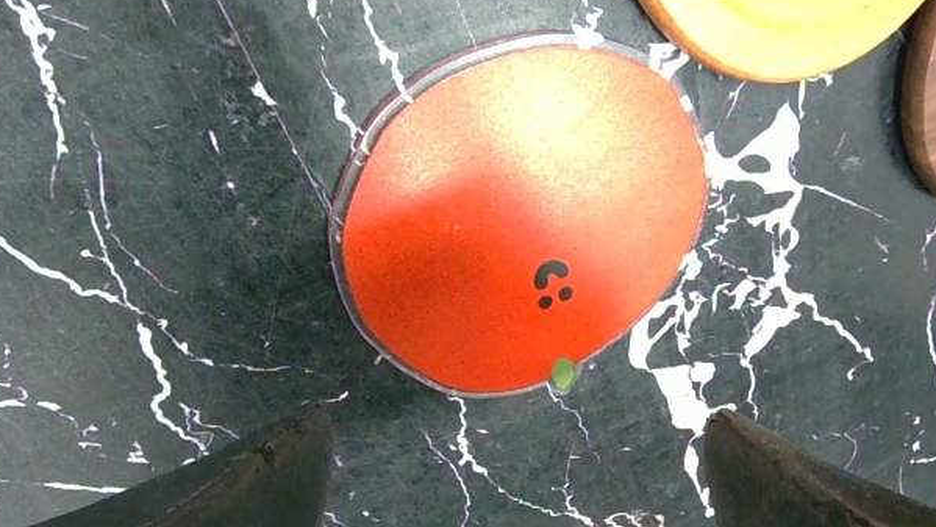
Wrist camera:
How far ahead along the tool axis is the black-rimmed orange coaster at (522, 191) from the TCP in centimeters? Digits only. 3.6
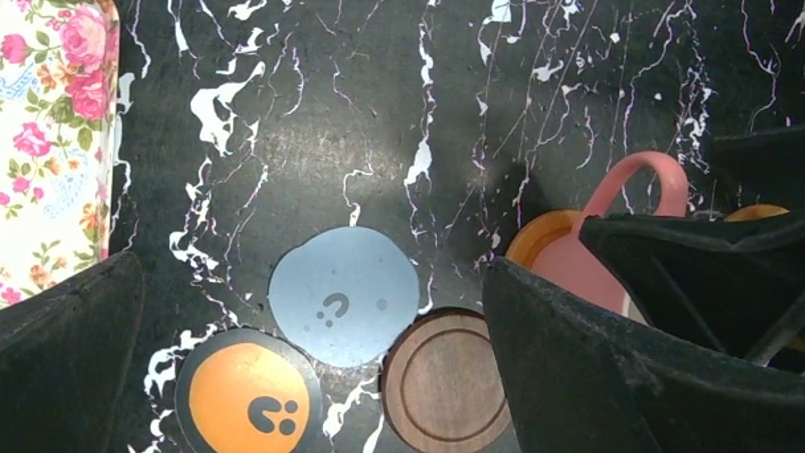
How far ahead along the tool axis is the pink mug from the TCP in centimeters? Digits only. 9.6
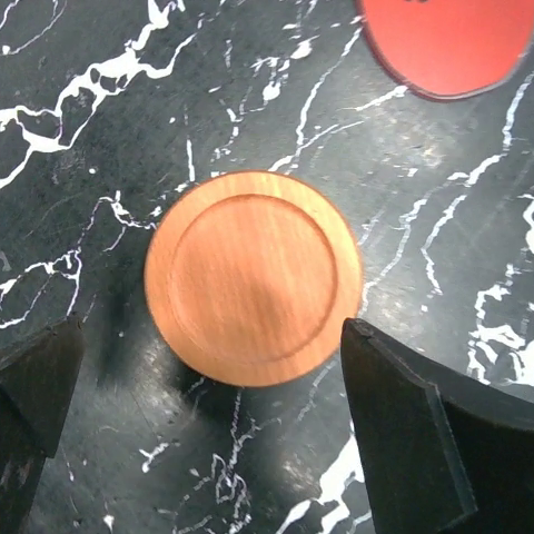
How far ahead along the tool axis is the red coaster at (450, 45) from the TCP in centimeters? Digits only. 12.0
